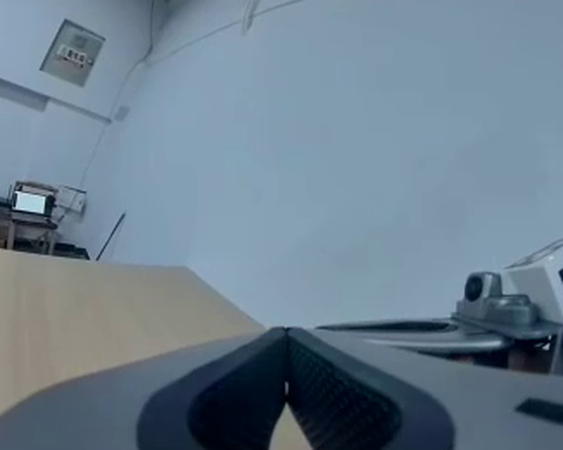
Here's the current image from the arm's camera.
How far off is the point at column 287, row 157 from whoever took this picture (cm)? 92.6 centimeters
How far off is the point at column 144, row 178 from whoever took this picture (cm)? 162.5 centimeters
How far off is the point at column 465, row 107 from whoever took this picture (cm)? 58.6 centimeters
How far off is the point at column 130, row 25 from whoever took this picture (cm)? 199.2 centimeters
How far off is the point at column 220, row 192 from whoever took this picture (cm)? 112.5 centimeters
